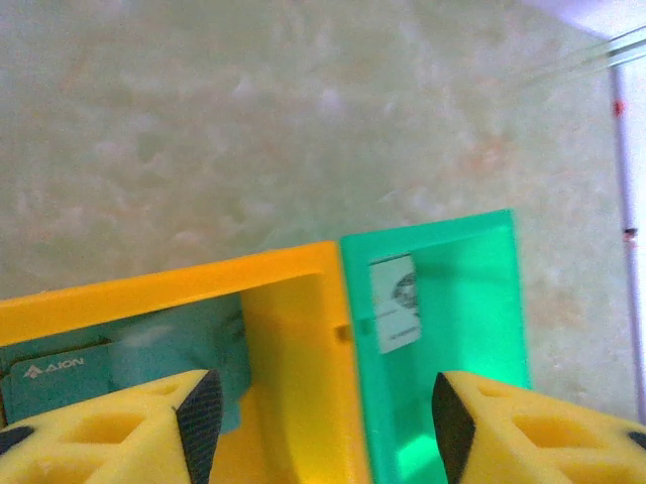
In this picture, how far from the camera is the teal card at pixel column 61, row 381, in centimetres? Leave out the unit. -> 14.9
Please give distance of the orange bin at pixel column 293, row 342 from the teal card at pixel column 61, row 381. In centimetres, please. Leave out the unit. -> 8.9
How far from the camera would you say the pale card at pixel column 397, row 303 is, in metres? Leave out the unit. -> 0.253
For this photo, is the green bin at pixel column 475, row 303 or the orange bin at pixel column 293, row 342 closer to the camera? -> orange bin
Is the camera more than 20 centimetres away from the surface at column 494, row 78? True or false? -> true
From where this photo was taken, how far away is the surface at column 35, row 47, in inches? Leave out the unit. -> 6.2
